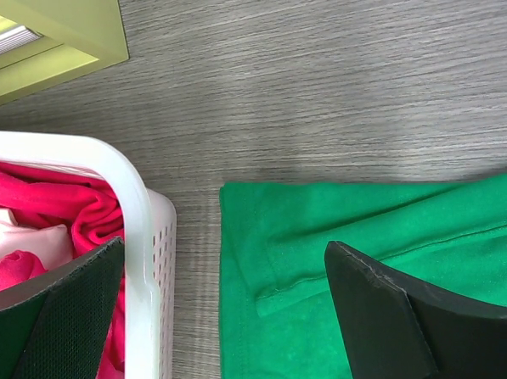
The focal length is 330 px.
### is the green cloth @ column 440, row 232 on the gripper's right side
Yes.

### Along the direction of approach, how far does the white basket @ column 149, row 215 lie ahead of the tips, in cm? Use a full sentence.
Depth-wise, along the approach, the white basket @ column 149, row 215 lies in front of the fingers by 0.7 cm.

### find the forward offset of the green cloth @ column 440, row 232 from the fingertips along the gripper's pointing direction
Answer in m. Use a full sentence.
The approach-axis offset between the TCP and the green cloth @ column 440, row 232 is 0.029 m.

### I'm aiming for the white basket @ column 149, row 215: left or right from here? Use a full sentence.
To grasp the white basket @ column 149, row 215, the jaws have to slide left.

